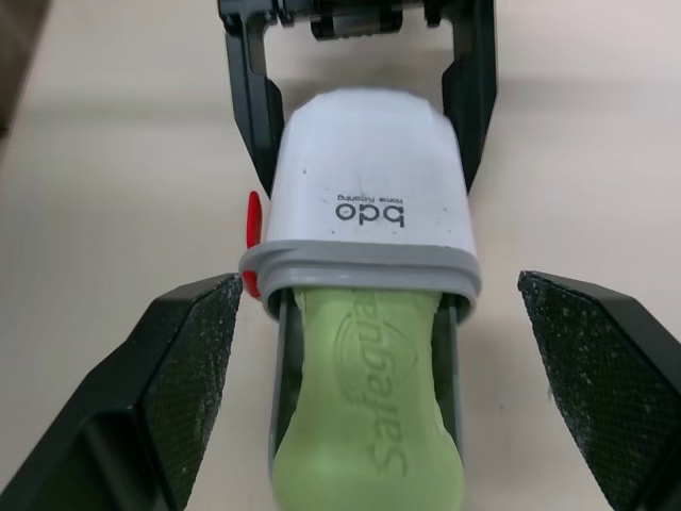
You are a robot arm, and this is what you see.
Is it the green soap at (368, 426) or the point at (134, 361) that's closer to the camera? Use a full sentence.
Comparing the green soap at (368, 426) and the point at (134, 361), the smaller distance from the camera belongs to the point at (134, 361).
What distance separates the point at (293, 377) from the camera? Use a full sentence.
Along the camera's viewing axis, the point at (293, 377) is 0.104 metres out.
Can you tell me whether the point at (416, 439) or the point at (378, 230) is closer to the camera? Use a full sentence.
Of the point at (378, 230) and the point at (416, 439), the one nearer the lens is the point at (416, 439).
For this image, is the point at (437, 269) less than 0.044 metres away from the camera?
No
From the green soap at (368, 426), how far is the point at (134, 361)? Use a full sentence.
The actual distance between the green soap at (368, 426) and the point at (134, 361) is close to 0.050 metres.
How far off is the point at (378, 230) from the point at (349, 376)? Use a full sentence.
Measured point to point, the point at (349, 376) and the point at (378, 230) are 0.038 metres apart.
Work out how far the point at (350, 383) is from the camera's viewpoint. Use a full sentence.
Along the camera's viewing axis, the point at (350, 383) is 0.092 metres out.
